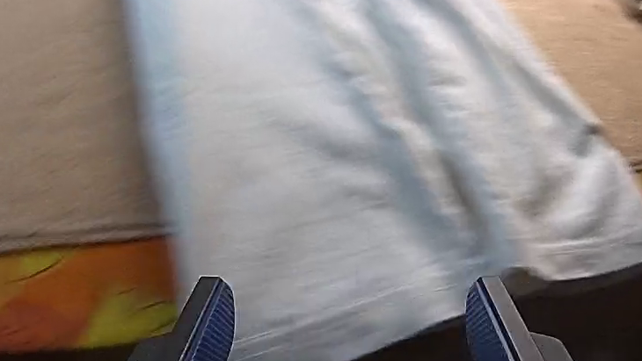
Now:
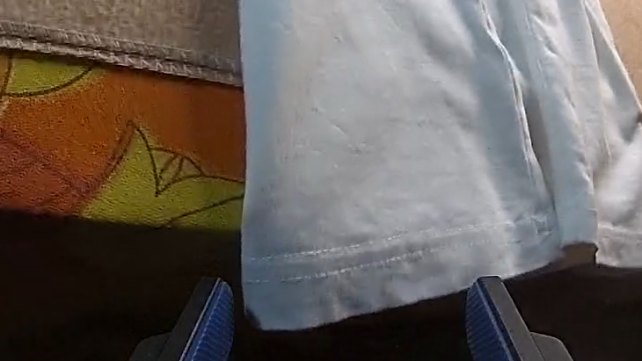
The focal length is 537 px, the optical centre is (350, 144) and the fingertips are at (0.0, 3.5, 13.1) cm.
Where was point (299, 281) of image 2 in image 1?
out of view
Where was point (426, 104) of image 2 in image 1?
[329, 202]
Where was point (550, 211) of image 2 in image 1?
[483, 251]
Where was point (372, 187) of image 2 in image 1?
[288, 280]
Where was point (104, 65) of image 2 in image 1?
[77, 245]
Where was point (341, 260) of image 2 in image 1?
[271, 340]
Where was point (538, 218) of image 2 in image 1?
[471, 261]
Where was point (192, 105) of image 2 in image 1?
[144, 256]
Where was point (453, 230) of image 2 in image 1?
[375, 295]
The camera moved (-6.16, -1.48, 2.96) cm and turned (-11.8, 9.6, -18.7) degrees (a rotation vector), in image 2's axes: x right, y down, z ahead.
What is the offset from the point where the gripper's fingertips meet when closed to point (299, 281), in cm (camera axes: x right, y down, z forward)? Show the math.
Same point in image 1: out of view, so can't triangulate
Depth ≈ 12.3 cm
Right of the camera = (x - centre x) · depth / focal length = (299 - 350) · 12.3 / 537 = -1.2 cm
Down from the camera = (y - centre y) · depth / focal length = (281 - 144) · 12.3 / 537 = 3.1 cm
From the fingertips = (right, down, depth) - fingertips = (-1.2, 3.1, 12.3) - (0.0, 3.5, 13.1) = (-1.2, -0.4, -0.8) cm
Would the fingertips close on that exact spot? yes
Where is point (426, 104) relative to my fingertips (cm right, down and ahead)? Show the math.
Same point in image 1: (329, 202)
Lens distortion: small
With the camera's turn undone = (329, 202) rotated by (11.8, -9.6, 18.7) degrees = (239, 68)
Disparity in x = 239 - 426 = -187 px
Pixels from centre = 239 - 350 = -111 px
Depth = (focal length · move right - pixels from centre · move ahead) / disparity = (537 · (-6.16) - (-111) · 2.96) / (-187) = (-3307.92 - (-328.56)) / (-187) = -2979.36 / (-187) = 15.9 cm
Right of the camera = (x - centre x) · depth / focal length = (426 - 350) · 15.9 / 537 = 2.3 cm
Down from the camera = (y - centre y) · depth / focal length = (104 - 144) · 15.9 / 537 = -1.2 cm
From the fingertips = (right, down, depth) - fingertips = (2.3, -1.2, 15.9) - (0.0, 3.5, 13.1) = (2.3, -4.7, 2.8) cm
Would the fingertips close on that exact spot? no
